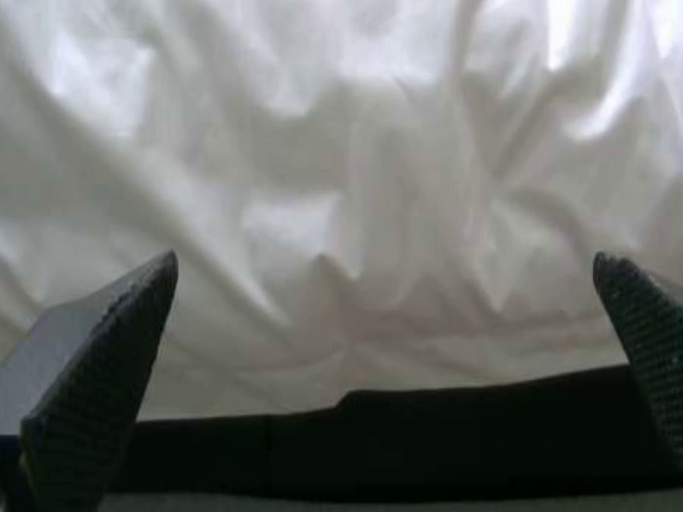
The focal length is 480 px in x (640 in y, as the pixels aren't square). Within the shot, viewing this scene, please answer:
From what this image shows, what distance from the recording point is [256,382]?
314 millimetres

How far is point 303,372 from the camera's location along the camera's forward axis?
0.314 m

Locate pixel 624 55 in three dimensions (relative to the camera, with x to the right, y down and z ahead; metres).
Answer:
(0.176, -0.093, 0.289)

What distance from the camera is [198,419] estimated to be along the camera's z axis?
14.44 inches

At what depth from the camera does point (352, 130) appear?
264mm

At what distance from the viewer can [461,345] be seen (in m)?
0.329

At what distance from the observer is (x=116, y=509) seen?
38.5 centimetres

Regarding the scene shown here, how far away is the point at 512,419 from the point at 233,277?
10.55 inches

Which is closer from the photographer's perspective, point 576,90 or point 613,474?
point 576,90

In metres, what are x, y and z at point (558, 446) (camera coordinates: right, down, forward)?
(0.198, 0.130, 0.427)

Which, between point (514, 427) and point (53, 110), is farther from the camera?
point (514, 427)

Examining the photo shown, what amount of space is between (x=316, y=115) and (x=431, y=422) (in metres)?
0.229

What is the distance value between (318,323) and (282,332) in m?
0.022

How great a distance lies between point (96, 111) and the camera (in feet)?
0.826

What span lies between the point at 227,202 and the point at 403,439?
0.227 meters

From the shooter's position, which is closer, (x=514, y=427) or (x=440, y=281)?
(x=440, y=281)

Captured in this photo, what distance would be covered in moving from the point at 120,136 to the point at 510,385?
1.050ft

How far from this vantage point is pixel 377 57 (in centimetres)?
26.1

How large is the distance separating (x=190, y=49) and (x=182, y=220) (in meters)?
0.069

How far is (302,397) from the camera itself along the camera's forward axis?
33.3cm

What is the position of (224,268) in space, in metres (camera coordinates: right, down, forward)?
(-0.065, 0.005, 0.266)
